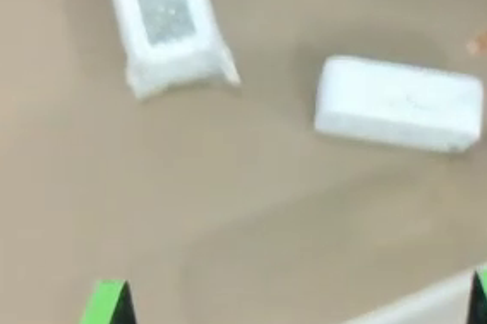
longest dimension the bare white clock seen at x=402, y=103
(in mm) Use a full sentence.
End to end, the bare white clock seen at x=402, y=103 spans about 135 millimeters.
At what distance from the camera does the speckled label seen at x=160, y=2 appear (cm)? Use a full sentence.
The speckled label seen at x=160, y=2 appears at a camera distance of 51.5 centimeters.
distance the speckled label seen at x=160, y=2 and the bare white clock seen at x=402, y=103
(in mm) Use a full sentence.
Measured point to point, the speckled label seen at x=160, y=2 and the bare white clock seen at x=402, y=103 are 217 millimeters apart.
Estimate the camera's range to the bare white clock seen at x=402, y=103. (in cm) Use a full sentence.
The depth of the bare white clock seen at x=402, y=103 is 48.7 centimeters.
